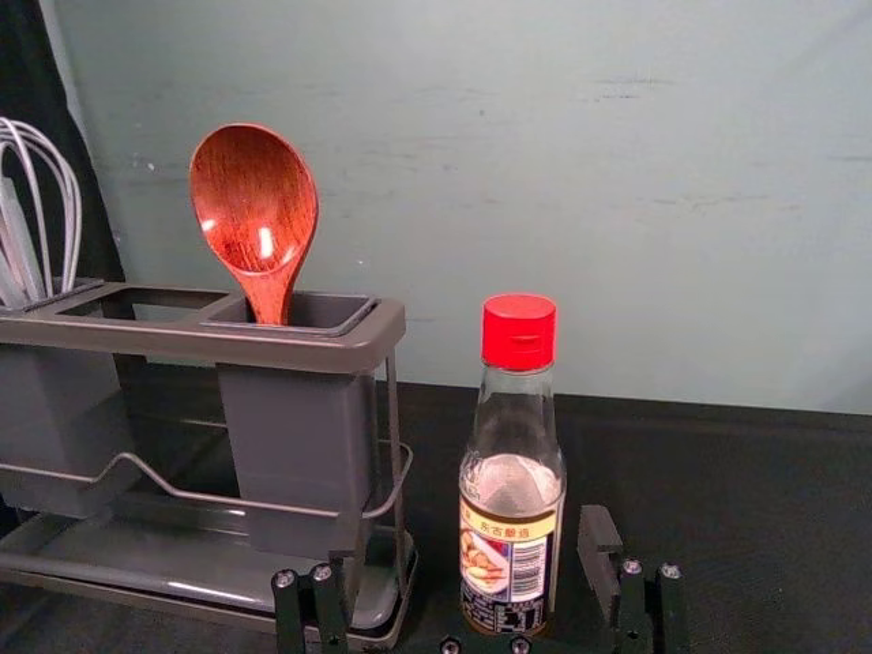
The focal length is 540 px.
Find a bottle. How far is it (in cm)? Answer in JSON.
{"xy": [511, 526], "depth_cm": 22.4}
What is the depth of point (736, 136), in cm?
66.7
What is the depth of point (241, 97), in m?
0.753
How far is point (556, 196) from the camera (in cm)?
73.1
